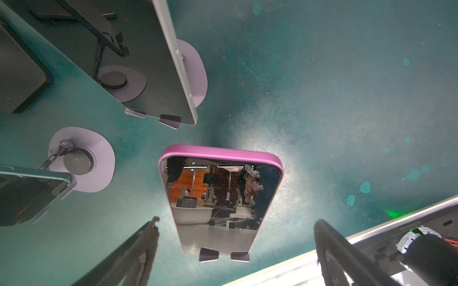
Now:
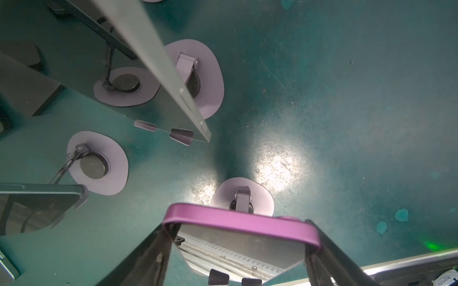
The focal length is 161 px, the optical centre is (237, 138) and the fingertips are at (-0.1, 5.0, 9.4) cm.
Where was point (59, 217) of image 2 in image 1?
[43, 209]
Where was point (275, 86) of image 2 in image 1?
[252, 79]
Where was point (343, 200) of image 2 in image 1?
[317, 178]
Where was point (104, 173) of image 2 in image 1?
[89, 169]
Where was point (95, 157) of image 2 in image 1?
[80, 152]
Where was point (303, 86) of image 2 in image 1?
[275, 78]
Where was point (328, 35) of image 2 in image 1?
[292, 37]
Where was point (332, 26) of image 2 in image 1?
[295, 29]
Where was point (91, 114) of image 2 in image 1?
[77, 109]
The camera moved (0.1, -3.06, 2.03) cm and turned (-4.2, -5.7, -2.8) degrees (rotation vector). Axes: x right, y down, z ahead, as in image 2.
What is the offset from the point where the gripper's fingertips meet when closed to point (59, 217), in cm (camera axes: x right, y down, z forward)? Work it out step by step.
Match in image 1: (43, 209)
Lens distortion: small
Without the rotation = (43, 209) rotated by (4.2, 5.7, 2.8) degrees = (80, 181)
Shift in y = 181 - 217 = -36 px
Pixels from centre = 181 - 138 = 43 px
Depth = (focal length · move down - pixels from centre · move ahead) / shift = (161 · (-3.06) - 43 · 2.03) / (-36) = (-492.66 - 87.29) / (-36) = -579.95 / (-36) = 16.1 cm
Right of the camera ≈ -18.0 cm
Down from the camera ≈ 7.5 cm
From the fingertips = (right, down, depth) - fingertips = (-18.0, 7.5, 16.1) - (-0.1, 5.0, 9.4) = (-17.9, 2.5, 6.7) cm
Between the fingers? no
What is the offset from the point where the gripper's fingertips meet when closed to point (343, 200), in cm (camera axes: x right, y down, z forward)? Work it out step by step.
Match in image 1: (317, 178)
Lens distortion: small
Without the rotation = (317, 178) rotated by (4.2, 5.7, 2.8) degrees = (335, 172)
Shift in y = 172 - 200 = -28 px
Pixels from centre = 172 - 138 = 34 px
Depth = (focal length · move down - pixels from centre · move ahead) / shift = (161 · (-3.06) - 34 · 2.03) / (-28) = (-492.66 - 69.02) / (-28) = -561.68 / (-28) = 20.1 cm
Right of the camera ≈ 13.3 cm
Down from the camera ≈ 7.3 cm
From the fingertips = (right, down, depth) - fingertips = (13.3, 7.3, 20.1) - (-0.1, 5.0, 9.4) = (13.4, 2.3, 10.7) cm
Between the fingers? no
